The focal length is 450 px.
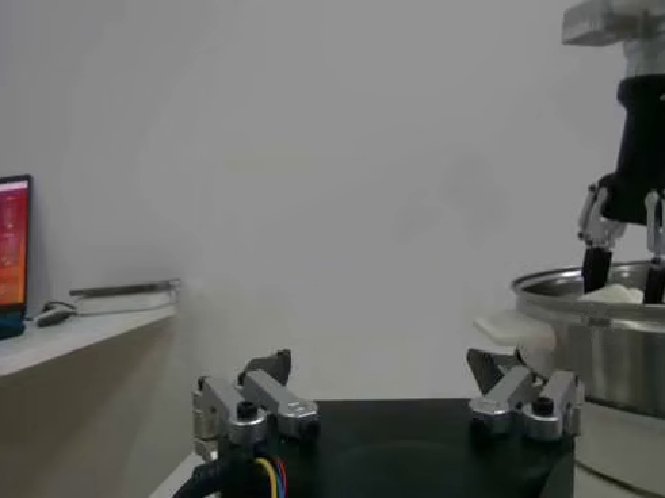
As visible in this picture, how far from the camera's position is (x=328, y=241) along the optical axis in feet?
2.26

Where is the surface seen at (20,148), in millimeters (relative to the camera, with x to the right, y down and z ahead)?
(-505, -163, 747)

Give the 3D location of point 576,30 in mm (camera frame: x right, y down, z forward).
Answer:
(198, -178, 354)

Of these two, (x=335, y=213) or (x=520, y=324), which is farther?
(x=335, y=213)

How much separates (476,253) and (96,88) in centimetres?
65.0

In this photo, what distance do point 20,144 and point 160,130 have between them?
23.7cm

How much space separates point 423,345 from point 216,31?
0.58 meters

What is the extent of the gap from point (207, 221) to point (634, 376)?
0.60 m

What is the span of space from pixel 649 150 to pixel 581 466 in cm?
25.4

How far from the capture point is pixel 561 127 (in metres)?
0.65

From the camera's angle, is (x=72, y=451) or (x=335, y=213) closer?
(x=335, y=213)

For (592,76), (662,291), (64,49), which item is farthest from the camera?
(64,49)

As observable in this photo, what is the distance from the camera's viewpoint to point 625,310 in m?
0.27

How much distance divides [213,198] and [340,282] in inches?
9.38

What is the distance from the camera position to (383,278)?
680 millimetres

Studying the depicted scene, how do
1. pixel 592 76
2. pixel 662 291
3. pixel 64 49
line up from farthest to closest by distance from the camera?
1. pixel 64 49
2. pixel 592 76
3. pixel 662 291

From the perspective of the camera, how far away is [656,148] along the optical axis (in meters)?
0.35

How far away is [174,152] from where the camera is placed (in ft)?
2.35

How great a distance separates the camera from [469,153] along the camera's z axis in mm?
661

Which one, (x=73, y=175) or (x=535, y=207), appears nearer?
(x=535, y=207)

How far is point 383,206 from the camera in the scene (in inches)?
26.66

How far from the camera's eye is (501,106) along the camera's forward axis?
2.146 ft

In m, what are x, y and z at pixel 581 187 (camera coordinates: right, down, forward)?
(0.369, -0.091, 0.644)
